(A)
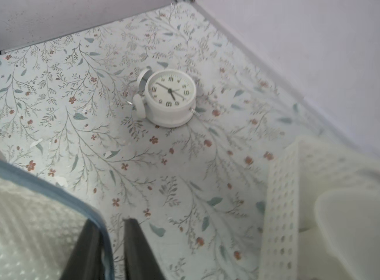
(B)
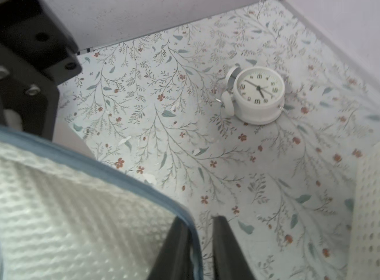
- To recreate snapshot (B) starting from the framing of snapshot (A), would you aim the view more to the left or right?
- left
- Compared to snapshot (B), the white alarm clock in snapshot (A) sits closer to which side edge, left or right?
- left
